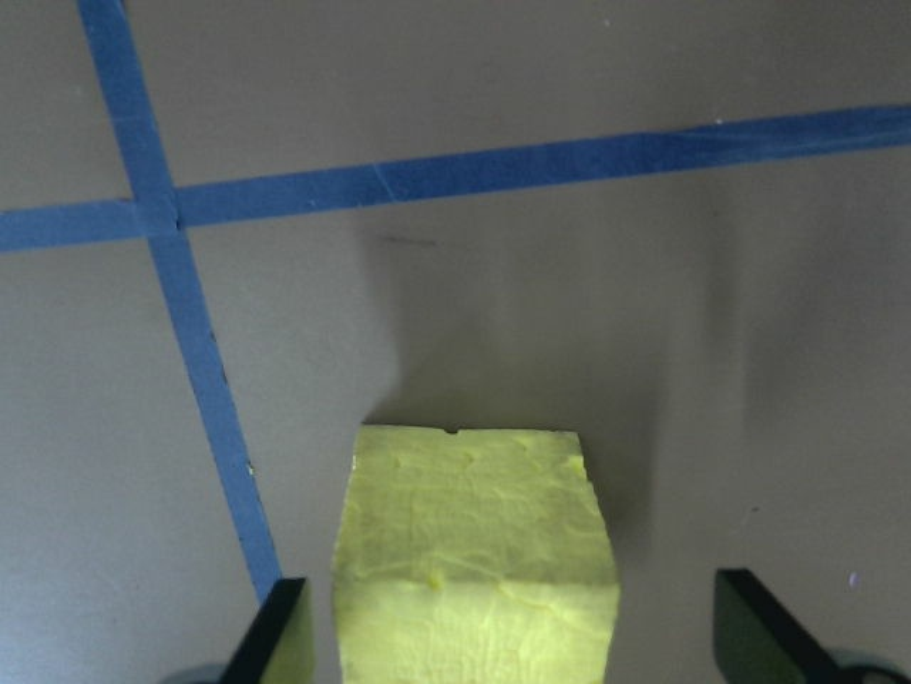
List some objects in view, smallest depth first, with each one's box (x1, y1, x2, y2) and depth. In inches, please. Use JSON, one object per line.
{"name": "yellow-green block", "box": [333, 426, 619, 684], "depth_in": 5.5}
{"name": "blue tape", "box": [78, 0, 177, 235], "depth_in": 5.7}
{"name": "blue tape", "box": [177, 107, 911, 227], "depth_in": 6.1}
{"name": "blue tape", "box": [0, 201, 145, 252], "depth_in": 6.4}
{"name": "blue tape", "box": [148, 232, 280, 601], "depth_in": 6.6}

